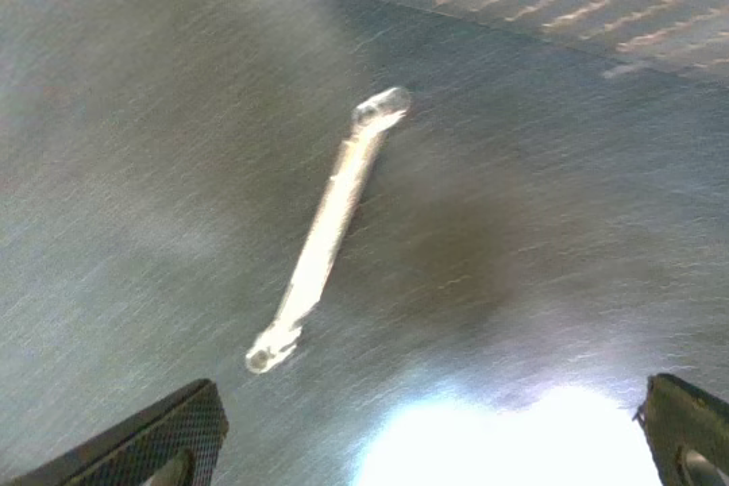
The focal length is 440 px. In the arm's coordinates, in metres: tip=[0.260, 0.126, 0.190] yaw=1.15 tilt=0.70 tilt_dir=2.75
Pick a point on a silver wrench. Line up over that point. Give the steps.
Silver wrench: at (324, 236)
Where the gripper would land: (447, 370)
Error right in the picture ≈ -0.086 m
Error up in the picture ≈ 0.086 m
Picture right, in the arm's axes = (cos(yaw), sin(yaw)) = (cos(1.15), sin(1.15)) = (0.408, 0.913)
Picture up, in the arm's axes = (-sin(yaw), cos(yaw)) = (-0.913, 0.408)
Move = error right · picture right + error up · picture up = -0.086 · (0.408, 0.913) + 0.086 · (-0.913, 0.408) = (-0.114, -0.043) m
New position = tip + move = (0.260, 0.126) + (-0.114, -0.043) = (0.146, 0.083) m
Distance to move = √((-0.114)² + (-0.043)²) = 0.122 m
Lined up to begin with (within 0.02 m)? 0.122 ≥ 0.02, so no
